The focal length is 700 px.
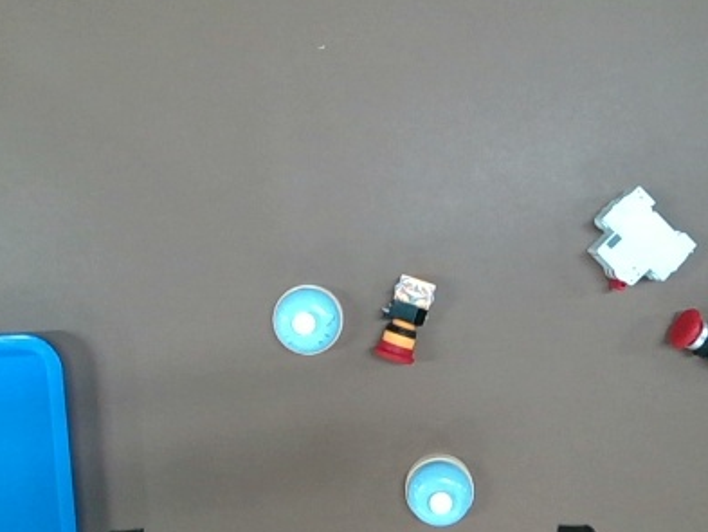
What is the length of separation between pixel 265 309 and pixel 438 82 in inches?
10.30

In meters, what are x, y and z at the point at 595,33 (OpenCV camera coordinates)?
(0.217, -0.209, 0.619)

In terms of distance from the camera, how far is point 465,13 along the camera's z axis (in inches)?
24.77

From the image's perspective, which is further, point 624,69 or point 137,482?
point 137,482

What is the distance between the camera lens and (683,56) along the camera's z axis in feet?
2.01

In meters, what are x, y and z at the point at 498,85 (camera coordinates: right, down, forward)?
(0.131, -0.163, 0.629)

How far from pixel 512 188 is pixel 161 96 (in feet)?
1.09

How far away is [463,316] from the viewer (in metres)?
0.64

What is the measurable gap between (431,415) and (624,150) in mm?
300

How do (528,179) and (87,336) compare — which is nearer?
(528,179)

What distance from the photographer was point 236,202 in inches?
25.77

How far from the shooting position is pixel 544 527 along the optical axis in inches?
25.10

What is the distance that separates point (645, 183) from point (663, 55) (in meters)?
0.12

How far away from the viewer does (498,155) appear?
0.63 m

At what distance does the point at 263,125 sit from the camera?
64.9 centimetres

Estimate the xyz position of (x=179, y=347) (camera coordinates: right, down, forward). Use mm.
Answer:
(-163, 76, 663)

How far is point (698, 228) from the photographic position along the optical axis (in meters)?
0.61

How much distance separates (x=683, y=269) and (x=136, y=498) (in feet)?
1.82

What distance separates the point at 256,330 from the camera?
2.155 ft

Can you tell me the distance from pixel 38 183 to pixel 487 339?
0.44 m
